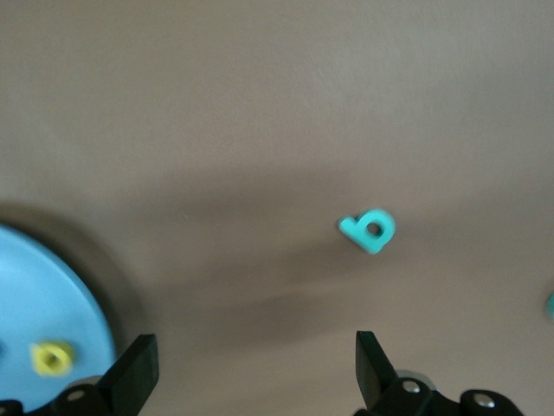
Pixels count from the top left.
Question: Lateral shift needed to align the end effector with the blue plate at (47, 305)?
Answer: left 15 cm

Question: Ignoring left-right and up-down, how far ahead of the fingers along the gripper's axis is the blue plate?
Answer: 7 cm

